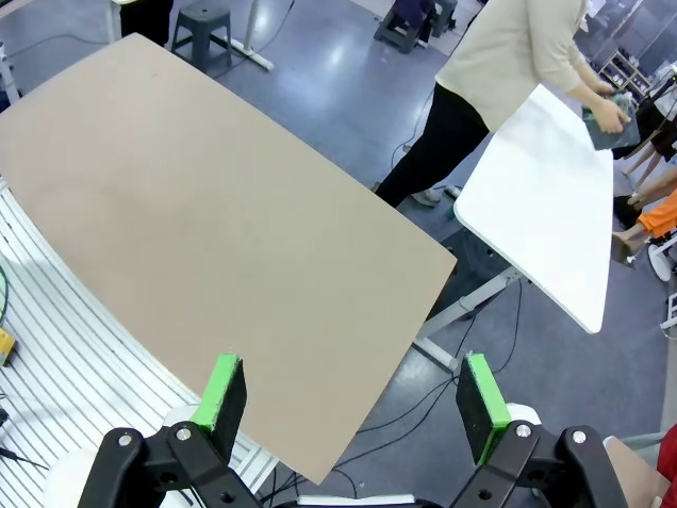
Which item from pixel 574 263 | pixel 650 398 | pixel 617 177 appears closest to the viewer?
pixel 574 263

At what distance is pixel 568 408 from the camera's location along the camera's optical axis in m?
1.855

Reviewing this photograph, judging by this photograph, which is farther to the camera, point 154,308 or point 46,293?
point 46,293

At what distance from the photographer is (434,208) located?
7.116 ft

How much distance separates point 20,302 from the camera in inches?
26.33

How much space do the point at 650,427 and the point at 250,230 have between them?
310.1cm

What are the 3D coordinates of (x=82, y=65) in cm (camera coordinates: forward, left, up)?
(85.7, 75.0, 55.5)

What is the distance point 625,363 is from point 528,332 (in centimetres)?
105.1

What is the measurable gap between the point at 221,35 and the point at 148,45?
161.4cm

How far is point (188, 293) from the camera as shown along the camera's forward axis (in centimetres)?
67.8

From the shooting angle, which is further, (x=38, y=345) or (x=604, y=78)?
(x=604, y=78)

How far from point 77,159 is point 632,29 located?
7.962 metres

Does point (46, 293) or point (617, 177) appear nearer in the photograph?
point (46, 293)

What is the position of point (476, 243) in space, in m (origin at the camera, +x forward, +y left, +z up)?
(1.577, -0.587, 0.047)

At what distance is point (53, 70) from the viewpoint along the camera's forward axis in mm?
1908

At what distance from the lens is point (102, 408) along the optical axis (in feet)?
2.108

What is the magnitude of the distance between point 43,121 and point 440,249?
1063 mm

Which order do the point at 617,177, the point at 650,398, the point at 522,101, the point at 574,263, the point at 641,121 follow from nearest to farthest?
the point at 574,263 → the point at 522,101 → the point at 650,398 → the point at 641,121 → the point at 617,177

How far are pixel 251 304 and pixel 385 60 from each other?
108.28 inches

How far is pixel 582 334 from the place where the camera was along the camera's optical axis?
2.156m

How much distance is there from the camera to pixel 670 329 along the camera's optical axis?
255.7 centimetres

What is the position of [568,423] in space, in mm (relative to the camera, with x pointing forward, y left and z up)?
(1812, -1341, -980)

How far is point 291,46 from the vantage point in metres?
2.566
